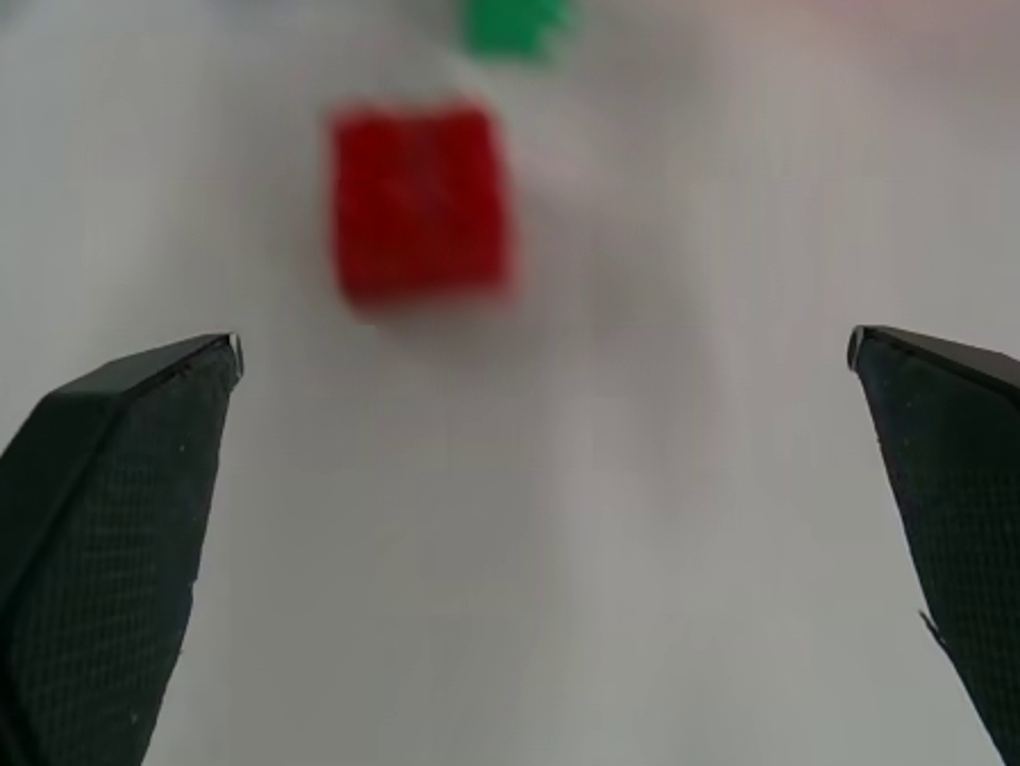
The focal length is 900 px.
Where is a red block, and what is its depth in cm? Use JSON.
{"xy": [421, 201], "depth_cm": 17.6}
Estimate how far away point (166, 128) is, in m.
0.203
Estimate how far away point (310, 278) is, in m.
0.183
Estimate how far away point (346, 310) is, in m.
0.179
